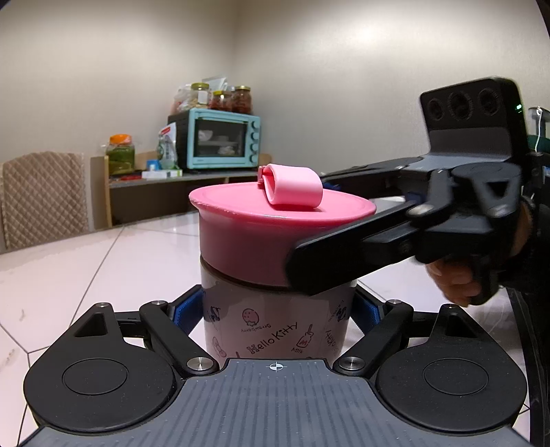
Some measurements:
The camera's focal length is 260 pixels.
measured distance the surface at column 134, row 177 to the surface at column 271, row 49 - 103.2 centimetres
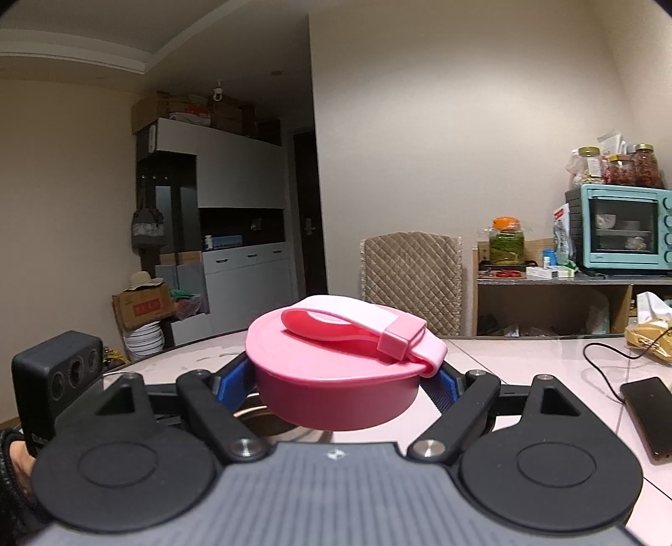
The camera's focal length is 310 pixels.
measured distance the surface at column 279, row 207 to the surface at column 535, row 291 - 262.3 centimetres
